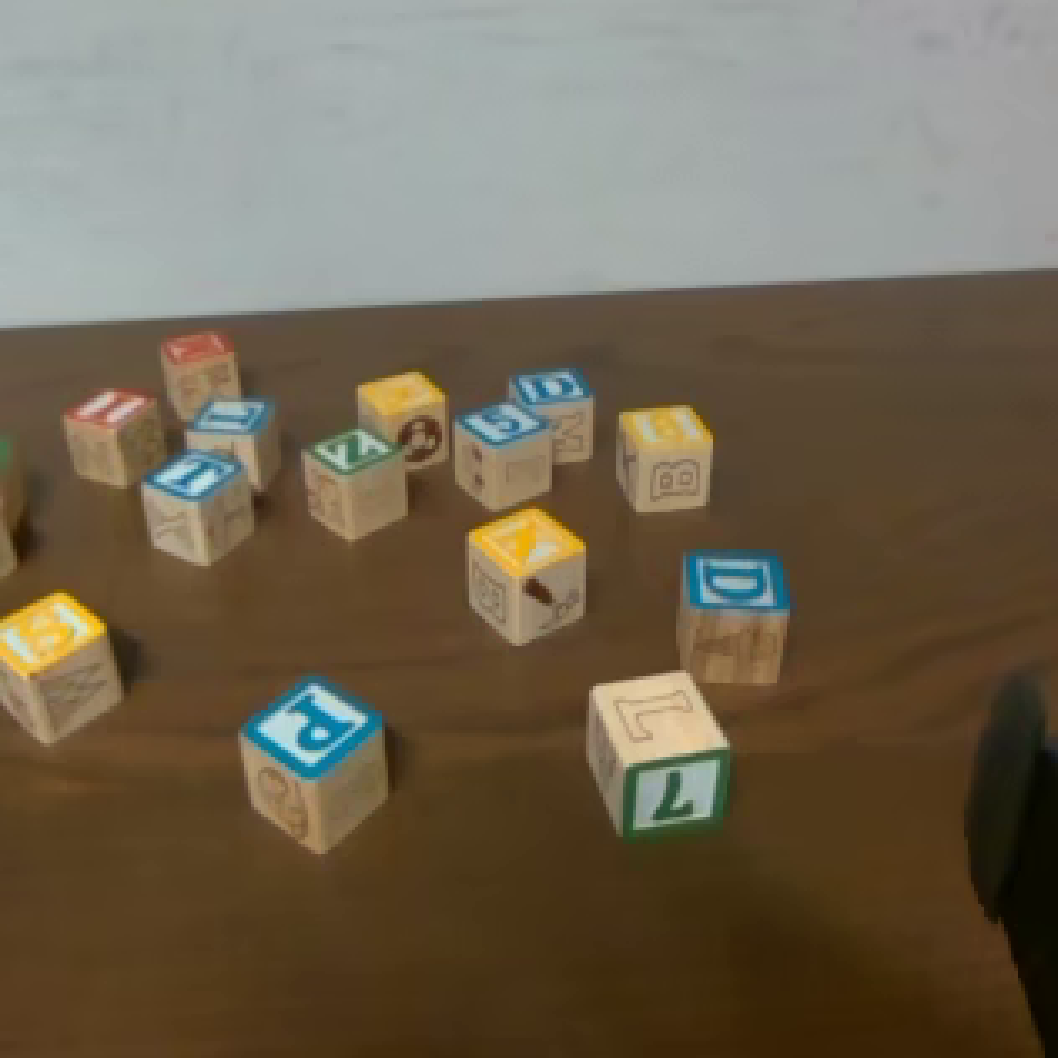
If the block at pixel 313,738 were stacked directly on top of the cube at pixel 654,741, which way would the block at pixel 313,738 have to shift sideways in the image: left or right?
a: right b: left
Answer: a
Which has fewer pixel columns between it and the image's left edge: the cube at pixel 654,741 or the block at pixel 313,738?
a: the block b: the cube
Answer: a
